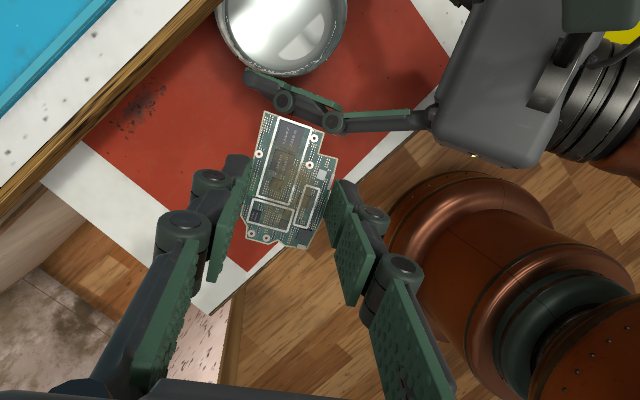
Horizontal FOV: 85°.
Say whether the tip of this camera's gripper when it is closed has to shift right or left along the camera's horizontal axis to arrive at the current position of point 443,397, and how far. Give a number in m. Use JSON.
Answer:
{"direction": "right", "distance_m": 0.041}

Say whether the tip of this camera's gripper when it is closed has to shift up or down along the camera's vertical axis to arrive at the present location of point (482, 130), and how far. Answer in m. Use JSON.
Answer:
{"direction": "up", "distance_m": 0.040}

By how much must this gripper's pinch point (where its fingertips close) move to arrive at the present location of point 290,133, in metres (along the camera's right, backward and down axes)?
(-0.001, -0.013, -0.037)

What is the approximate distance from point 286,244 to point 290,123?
6.7cm

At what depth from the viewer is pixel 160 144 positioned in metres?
0.281

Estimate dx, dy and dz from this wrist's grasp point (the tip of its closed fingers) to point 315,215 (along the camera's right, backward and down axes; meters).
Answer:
(0.012, -0.026, 0.006)

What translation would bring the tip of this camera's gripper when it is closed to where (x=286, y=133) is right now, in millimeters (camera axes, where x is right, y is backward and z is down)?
(-3, -12, -37)

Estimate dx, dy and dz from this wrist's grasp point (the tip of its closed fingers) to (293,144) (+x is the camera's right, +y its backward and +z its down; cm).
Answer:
(0.1, -1.4, -3.2)

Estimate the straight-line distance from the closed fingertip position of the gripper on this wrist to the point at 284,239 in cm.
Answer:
3.3

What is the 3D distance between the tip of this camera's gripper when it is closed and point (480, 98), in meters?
0.117

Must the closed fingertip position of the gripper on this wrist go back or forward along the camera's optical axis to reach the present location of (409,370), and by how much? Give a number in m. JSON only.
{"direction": "back", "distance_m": 0.079}

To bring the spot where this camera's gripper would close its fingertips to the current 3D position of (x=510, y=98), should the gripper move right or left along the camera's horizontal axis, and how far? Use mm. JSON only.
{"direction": "right", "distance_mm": 114}

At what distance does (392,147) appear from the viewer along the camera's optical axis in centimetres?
31.3

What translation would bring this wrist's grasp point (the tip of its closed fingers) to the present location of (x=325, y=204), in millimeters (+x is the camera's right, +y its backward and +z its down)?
(18, -25, 0)

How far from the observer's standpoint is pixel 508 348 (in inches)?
25.94

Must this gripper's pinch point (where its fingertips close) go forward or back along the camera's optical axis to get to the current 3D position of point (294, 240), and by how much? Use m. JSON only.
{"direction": "forward", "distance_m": 0.028}

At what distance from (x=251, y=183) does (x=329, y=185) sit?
0.139 feet

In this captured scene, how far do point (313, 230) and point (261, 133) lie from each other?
0.199 ft

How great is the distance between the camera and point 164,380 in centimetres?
4.9

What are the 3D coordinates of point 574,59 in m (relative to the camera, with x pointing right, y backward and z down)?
(0.120, -0.164, -0.066)
